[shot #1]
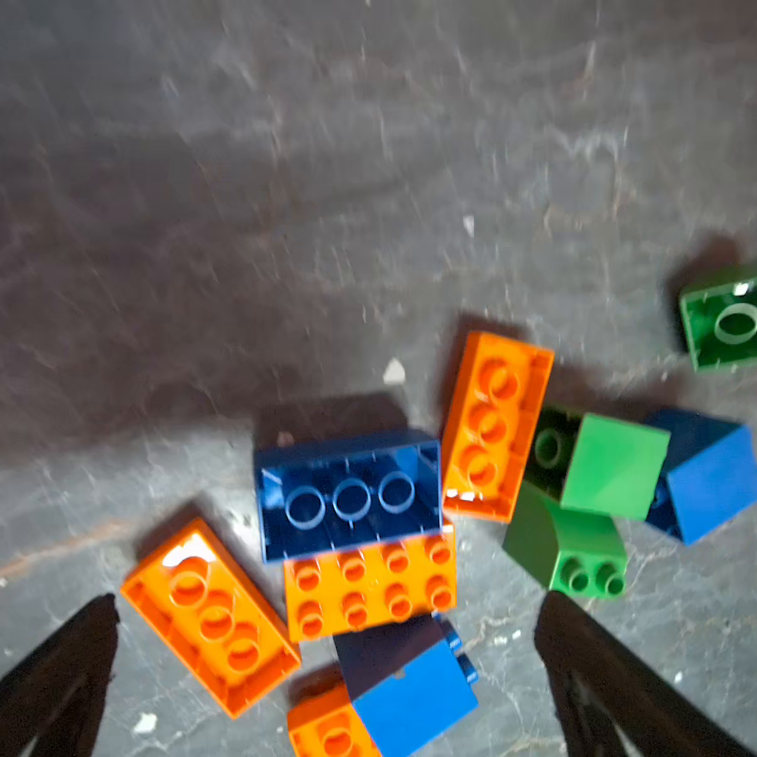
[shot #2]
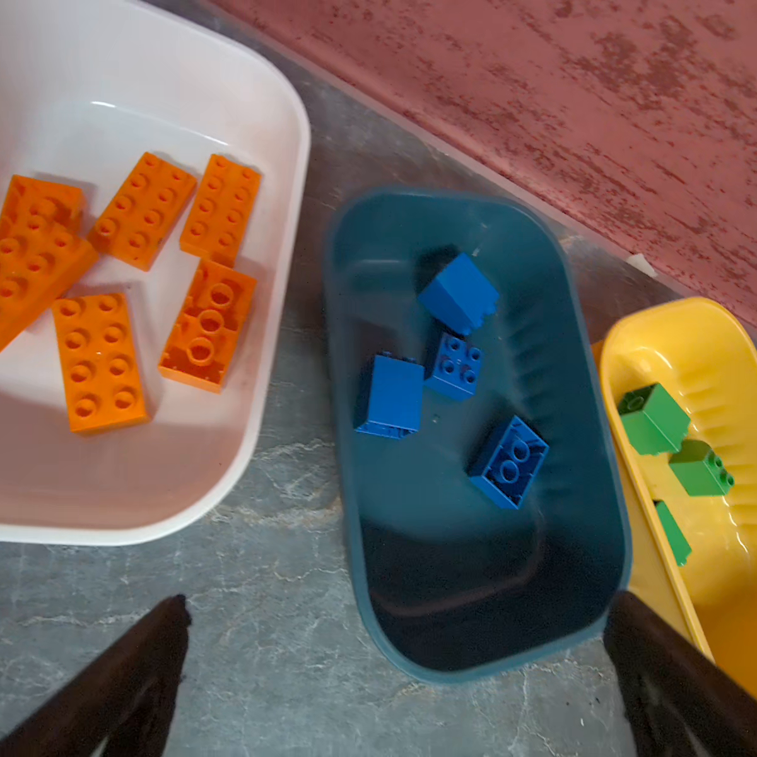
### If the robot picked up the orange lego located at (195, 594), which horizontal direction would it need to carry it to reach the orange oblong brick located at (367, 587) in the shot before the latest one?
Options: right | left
right

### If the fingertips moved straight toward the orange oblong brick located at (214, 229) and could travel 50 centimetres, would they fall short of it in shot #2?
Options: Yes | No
No

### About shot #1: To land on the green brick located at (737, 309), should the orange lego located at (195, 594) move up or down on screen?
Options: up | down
up

